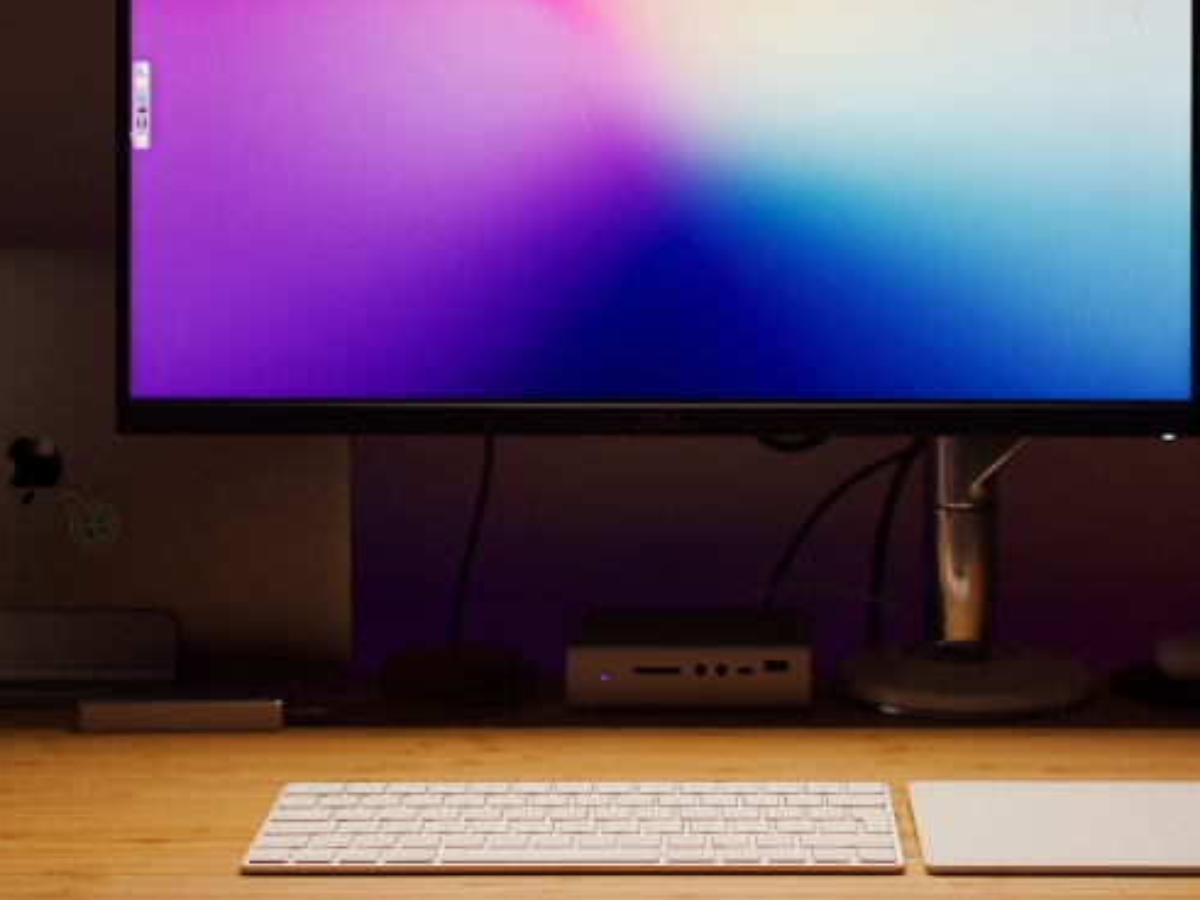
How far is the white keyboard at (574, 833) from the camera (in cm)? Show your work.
Edges: (260, 829), (896, 824)
True size ≈ 35.3 cm
Size in the image = sqrt((896 - 260)^2 + (829 - 824)^2) = 636 px
Focal length ≈ 1860 px
Distance = focal length * true size / size in the image = 1860 * 35.3 / 636 = 103.2 cm
